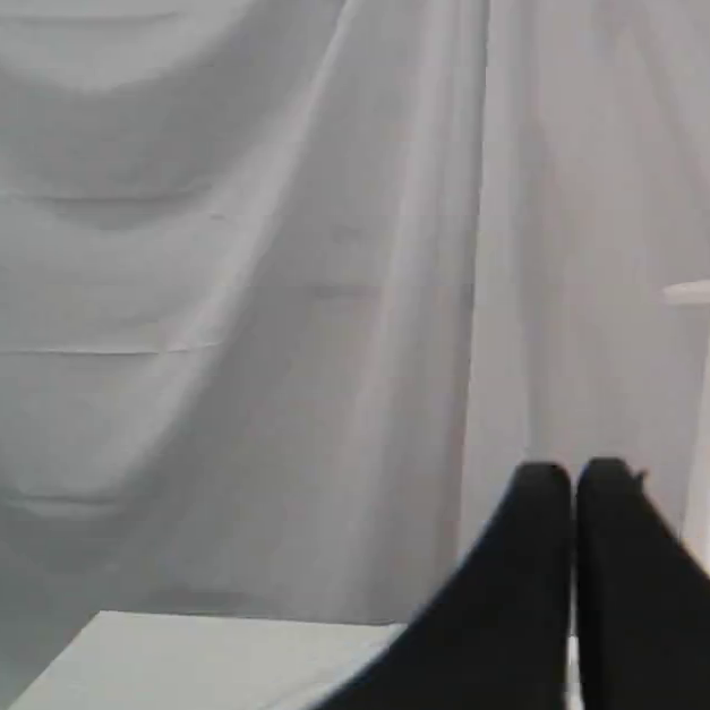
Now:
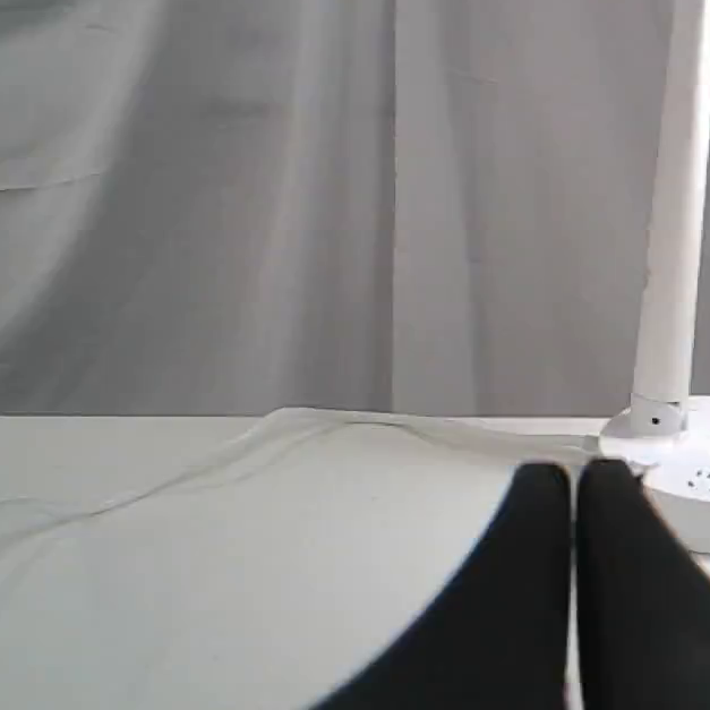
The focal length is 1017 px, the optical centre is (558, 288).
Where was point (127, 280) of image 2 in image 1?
[230, 436]
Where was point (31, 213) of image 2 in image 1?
[151, 374]
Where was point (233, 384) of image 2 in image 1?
[316, 534]
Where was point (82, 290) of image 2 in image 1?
[189, 443]
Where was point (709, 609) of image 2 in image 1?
on the gripper
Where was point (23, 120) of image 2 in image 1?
[151, 294]
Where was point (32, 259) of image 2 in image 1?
[149, 414]
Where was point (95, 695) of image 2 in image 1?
out of view
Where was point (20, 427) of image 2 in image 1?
[173, 627]
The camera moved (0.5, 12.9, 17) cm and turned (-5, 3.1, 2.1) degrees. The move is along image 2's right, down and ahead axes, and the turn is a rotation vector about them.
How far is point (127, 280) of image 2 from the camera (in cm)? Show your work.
Match in image 1: (230, 436)
Lens distortion: small
Corrected for the turn = (230, 436) rotated by (5, -3.1, -2.1) degrees = (176, 361)
Parallax in y = 361 − 280 = 81 px
Pixels from centre = 361 − 288 = 73 px
Depth = (focal length × move down − pixels from centre × move ahead) / parallax = (1017 × 12.9 − 73 × 17) / 81 = (13119.3 − 1241) / 81 = 11878.3 / 81 = 146.6 cm
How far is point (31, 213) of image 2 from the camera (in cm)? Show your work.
Match in image 1: (151, 374)
Lens distortion: small
Corrected for the turn = (151, 374) rotated by (5, -3.1, -2.1) degrees = (89, 302)
Parallax in y = 302 − 213 = 89 px
Pixels from centre = 302 − 288 = 14 px
Depth = (focal length × move down − pixels from centre × move ahead) / parallax = (1017 × 12.9 − 14 × 17) / 89 = (13119.3 − 238) / 89 = 12881.3 / 89 = 144.7 cm
